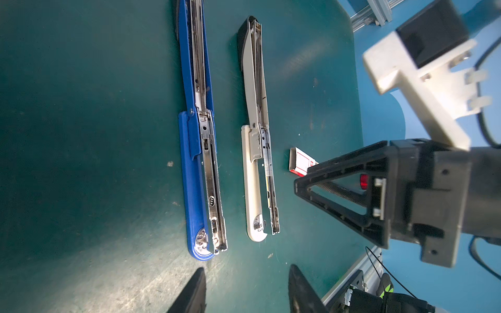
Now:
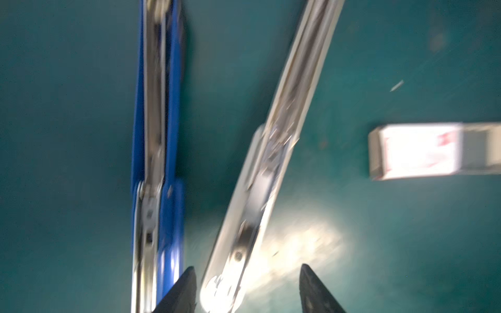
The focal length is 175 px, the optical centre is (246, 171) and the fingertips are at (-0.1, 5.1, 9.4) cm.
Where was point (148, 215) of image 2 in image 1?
[203, 127]
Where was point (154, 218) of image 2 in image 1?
[207, 130]
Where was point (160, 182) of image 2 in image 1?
[205, 110]
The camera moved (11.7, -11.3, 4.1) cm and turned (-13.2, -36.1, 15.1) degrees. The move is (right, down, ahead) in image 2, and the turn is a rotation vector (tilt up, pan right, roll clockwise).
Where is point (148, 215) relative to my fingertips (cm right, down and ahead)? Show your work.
In image 1: (203, 127)
Lens distortion: small
With the camera's turn undone = (203, 127) rotated by (13.2, 36.1, -15.1) degrees = (300, 77)
Parallax in x = 300 − 148 = 152 px
Pixels from centre = 300 − 246 = 54 px
Depth = (focal length × move right − pixels from centre × move ahead) / parallax = (175 × 11.7 − 54 × 4.1) / 152 = (2047.5 − 221.4) / 152 = 1826.1 / 152 = 12.0 cm
Right of the camera ≈ -6.7 cm
Down from the camera ≈ 2.8 cm
From the fingertips = (right, down, depth) − fingertips = (-6.7, 2.8, 12.0) − (-0.1, 5.1, 9.4) = (-6.6, -2.3, 2.6) cm
Between the fingers? no
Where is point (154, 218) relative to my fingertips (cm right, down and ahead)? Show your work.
In image 1: (207, 130)
Lens distortion: small
With the camera's turn undone = (207, 130) rotated by (13.2, 36.1, -15.1) degrees = (305, 78)
Parallax in x = 305 − 154 = 151 px
Pixels from centre = 305 − 246 = 59 px
Depth = (focal length × move right − pixels from centre × move ahead) / parallax = (175 × 11.7 − 59 × 4.1) / 151 = (2047.5 − 241.9) / 151 = 1805.6 / 151 = 12.0 cm
Right of the camera ≈ -6.4 cm
Down from the camera ≈ 3.0 cm
From the fingertips = (right, down, depth) − fingertips = (-6.4, 3.0, 12.0) − (-0.1, 5.1, 9.4) = (-6.3, -2.1, 2.6) cm
Between the fingers? no
